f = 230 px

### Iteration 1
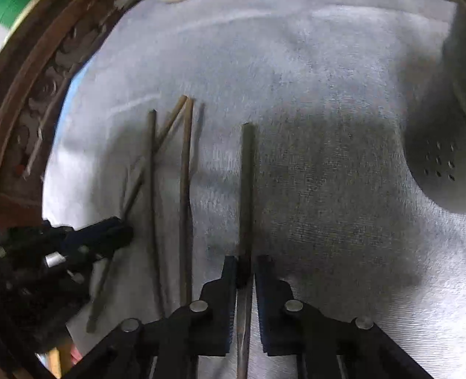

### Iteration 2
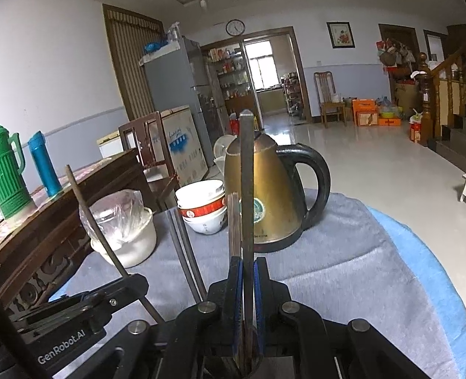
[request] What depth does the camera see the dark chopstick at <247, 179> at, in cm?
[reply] 9.4 cm
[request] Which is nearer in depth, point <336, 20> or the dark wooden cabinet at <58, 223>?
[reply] The dark wooden cabinet at <58, 223>
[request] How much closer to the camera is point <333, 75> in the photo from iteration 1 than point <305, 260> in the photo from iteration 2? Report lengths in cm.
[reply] 25.0 cm
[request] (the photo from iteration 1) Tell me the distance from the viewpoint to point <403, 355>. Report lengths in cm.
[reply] 4.1 cm
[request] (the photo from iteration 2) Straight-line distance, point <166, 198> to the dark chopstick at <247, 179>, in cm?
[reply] 141.4 cm
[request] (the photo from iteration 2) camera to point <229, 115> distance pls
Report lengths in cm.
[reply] 422.3 cm
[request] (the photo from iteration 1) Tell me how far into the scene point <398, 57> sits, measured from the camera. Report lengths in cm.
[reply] 11.8 cm
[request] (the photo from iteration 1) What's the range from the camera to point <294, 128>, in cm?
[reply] 13.7 cm
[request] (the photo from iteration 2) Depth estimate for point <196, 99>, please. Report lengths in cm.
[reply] 266.4 cm
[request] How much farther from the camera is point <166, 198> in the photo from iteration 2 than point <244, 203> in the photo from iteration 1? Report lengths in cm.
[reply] 129.9 cm
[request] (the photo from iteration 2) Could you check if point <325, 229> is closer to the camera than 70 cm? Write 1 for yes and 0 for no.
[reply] 1
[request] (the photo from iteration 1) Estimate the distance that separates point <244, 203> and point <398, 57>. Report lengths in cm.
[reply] 16.6 cm
